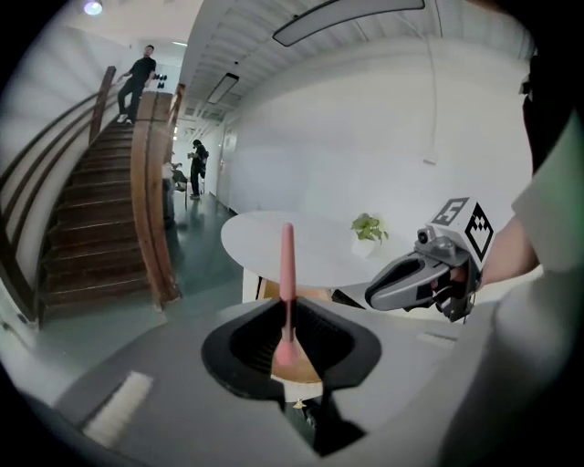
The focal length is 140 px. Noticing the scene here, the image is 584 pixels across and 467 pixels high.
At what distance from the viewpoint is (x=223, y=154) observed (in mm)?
3035

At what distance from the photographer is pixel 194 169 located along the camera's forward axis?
300.5cm

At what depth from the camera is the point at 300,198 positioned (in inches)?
57.41

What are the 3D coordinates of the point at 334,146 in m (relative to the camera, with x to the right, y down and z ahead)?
(0.414, -0.769, 1.095)

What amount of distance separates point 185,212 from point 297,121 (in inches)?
102.57

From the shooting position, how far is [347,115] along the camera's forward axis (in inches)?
37.13

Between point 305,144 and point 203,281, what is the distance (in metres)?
1.700

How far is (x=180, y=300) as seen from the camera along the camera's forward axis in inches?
33.43

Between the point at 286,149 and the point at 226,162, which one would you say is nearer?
the point at 286,149

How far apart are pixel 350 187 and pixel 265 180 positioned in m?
1.221

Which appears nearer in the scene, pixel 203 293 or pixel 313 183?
pixel 203 293

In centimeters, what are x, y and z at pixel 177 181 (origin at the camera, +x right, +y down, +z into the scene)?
(-229.5, -102.3, 230.6)

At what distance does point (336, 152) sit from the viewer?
1.093 m

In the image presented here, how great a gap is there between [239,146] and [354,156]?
2293 millimetres

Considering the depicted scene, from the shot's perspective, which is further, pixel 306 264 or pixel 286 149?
pixel 286 149

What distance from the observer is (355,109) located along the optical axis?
88.1 cm

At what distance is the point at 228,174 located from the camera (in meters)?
2.816

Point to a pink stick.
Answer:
(287, 265)
